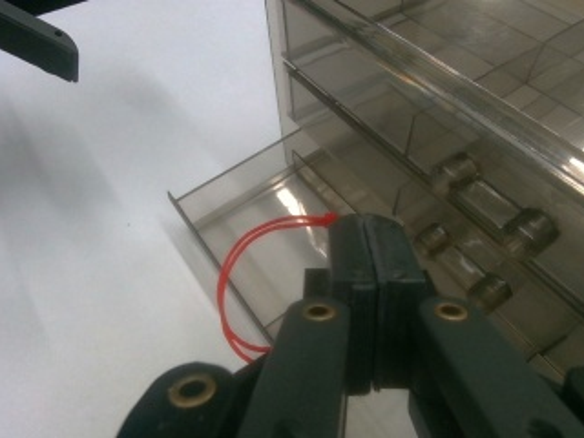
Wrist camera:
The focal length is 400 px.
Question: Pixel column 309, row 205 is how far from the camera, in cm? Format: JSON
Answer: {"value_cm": 21.6}

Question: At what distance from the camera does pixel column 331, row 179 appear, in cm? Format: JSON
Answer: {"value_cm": 20.0}

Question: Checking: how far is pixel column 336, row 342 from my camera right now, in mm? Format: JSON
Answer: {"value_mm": 62}

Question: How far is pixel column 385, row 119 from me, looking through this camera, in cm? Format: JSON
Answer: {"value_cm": 13.5}

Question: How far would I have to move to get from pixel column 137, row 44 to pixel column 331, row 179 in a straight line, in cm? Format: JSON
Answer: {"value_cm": 22.4}

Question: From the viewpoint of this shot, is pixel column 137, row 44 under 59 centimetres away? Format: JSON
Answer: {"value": true}

